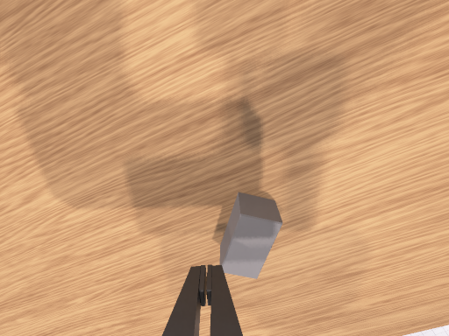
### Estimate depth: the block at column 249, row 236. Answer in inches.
~5.5 inches

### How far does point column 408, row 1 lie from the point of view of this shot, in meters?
~0.111 meters

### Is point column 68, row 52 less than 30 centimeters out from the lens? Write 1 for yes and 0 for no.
1

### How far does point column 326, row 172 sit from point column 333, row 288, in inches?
~4.4 inches

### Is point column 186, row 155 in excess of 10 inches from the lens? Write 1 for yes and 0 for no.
0

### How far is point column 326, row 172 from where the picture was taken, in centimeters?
~15.0 centimeters

